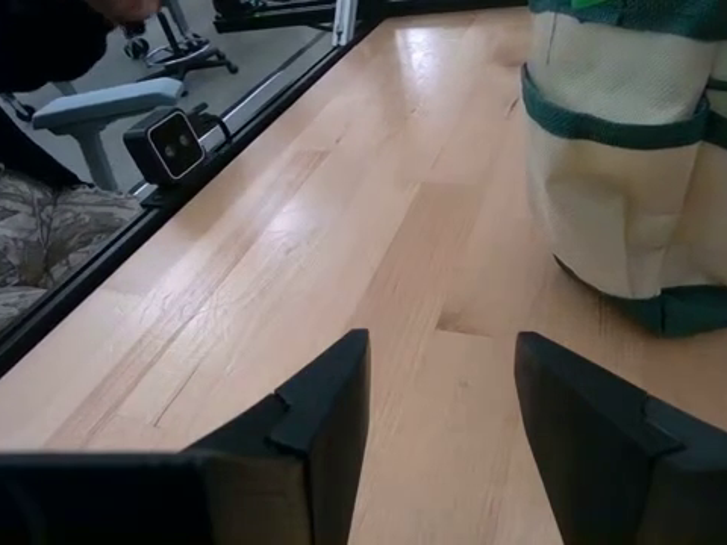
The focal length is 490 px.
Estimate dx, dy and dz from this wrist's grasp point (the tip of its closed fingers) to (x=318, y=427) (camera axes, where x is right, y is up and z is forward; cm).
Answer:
(-2.5, -0.2, -4.2)

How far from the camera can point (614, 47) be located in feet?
0.472

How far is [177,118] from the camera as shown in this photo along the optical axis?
39.5 cm

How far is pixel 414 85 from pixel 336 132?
10.4 centimetres

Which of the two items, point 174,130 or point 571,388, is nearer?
point 571,388

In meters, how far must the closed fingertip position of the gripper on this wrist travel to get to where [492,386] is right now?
0.114

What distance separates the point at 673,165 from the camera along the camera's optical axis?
151 mm

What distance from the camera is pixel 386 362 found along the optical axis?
23.5cm

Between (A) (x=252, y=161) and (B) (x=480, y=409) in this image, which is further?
(A) (x=252, y=161)

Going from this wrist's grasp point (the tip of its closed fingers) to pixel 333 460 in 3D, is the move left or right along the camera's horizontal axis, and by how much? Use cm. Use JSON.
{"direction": "left", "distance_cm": 2.4}

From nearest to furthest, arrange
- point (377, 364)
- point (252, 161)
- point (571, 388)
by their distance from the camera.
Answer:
1. point (571, 388)
2. point (377, 364)
3. point (252, 161)

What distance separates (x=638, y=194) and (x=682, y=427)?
0.124m

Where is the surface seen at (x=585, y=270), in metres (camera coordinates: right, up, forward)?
(0.093, 0.001, 0.198)

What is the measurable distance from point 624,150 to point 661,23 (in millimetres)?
38

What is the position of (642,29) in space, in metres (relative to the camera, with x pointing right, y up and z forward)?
(0.082, 0.071, 0.137)

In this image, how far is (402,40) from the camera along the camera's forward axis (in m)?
0.597

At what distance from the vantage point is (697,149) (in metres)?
0.146

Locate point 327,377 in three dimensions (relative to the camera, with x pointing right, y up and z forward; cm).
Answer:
(-0.6, -1.7, 8.1)

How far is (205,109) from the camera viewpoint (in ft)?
1.423

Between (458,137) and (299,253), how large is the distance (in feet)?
0.541

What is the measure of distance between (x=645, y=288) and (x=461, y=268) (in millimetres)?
102

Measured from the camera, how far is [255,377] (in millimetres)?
247

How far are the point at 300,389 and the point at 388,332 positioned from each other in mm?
173

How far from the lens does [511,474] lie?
7.14 inches

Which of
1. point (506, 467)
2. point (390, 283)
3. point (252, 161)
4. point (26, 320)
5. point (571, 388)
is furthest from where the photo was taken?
point (252, 161)

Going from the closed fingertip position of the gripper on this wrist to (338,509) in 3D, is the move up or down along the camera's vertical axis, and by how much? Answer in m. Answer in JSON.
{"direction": "down", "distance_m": 0.019}

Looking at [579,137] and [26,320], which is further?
[26,320]
